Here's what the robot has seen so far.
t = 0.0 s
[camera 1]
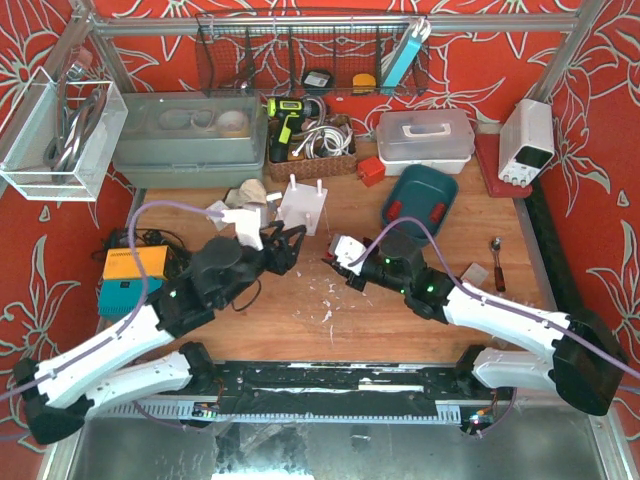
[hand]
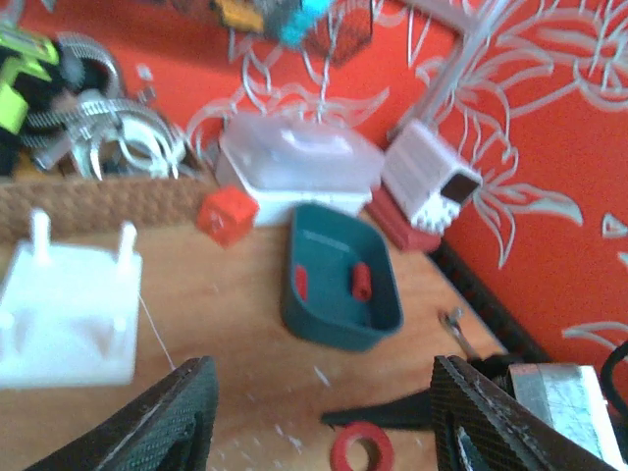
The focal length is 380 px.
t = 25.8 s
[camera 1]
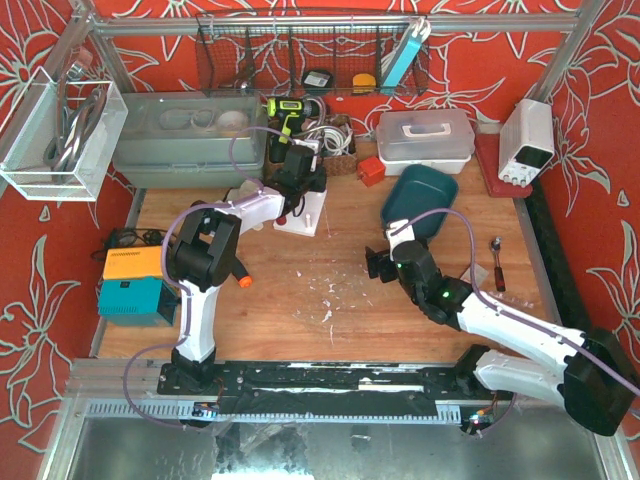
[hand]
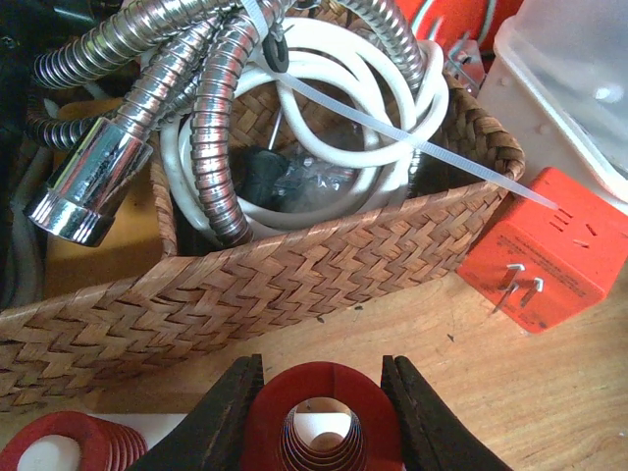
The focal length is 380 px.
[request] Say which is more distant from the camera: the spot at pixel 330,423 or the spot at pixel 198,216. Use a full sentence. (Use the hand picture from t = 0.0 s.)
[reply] Between the spot at pixel 330,423 and the spot at pixel 198,216, the more distant from the lens is the spot at pixel 198,216.
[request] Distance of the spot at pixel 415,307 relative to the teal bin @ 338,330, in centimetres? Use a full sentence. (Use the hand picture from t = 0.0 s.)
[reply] Going straight from the teal bin @ 338,330 to the spot at pixel 415,307 covers 23.3 centimetres.
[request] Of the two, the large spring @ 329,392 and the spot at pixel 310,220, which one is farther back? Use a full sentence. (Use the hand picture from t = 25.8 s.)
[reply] Comparing how far the large spring @ 329,392 and the spot at pixel 310,220 are from the camera, the farther is the spot at pixel 310,220.
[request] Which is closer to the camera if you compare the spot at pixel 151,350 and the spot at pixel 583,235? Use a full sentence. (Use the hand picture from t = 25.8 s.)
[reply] In the comparison between the spot at pixel 151,350 and the spot at pixel 583,235, the closer to the camera is the spot at pixel 151,350.
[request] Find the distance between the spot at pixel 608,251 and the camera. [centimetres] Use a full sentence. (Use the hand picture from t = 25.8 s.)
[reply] The camera sees the spot at pixel 608,251 at a depth of 18.9 centimetres.
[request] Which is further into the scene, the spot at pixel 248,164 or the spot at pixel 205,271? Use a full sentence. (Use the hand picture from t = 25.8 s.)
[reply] In terms of distance to the camera, between the spot at pixel 248,164 and the spot at pixel 205,271 the larger belongs to the spot at pixel 248,164.
